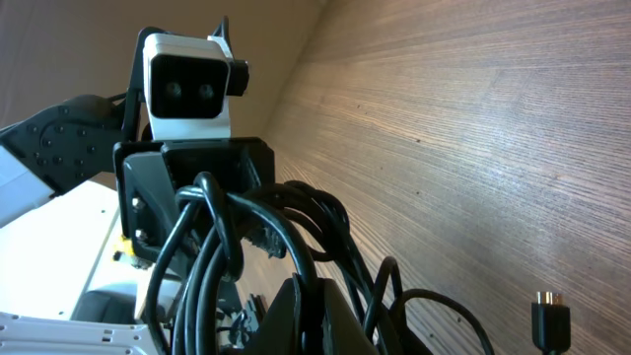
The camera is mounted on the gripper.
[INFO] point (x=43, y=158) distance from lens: 24 centimeters
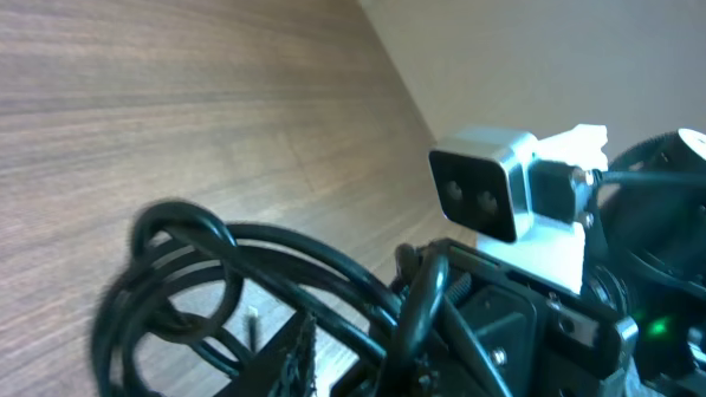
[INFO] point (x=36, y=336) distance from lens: 25 centimeters
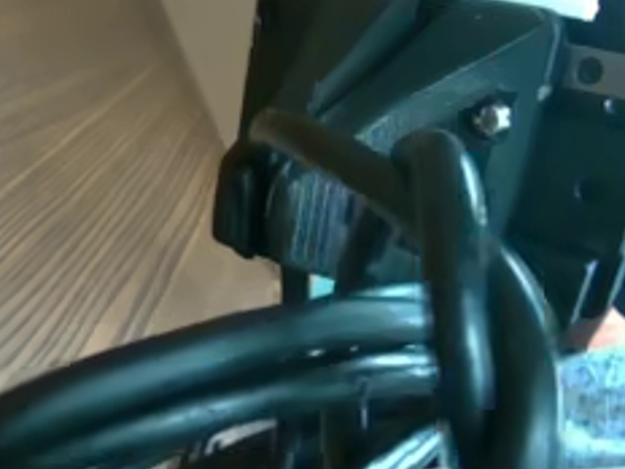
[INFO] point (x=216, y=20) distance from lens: 91 centimeters
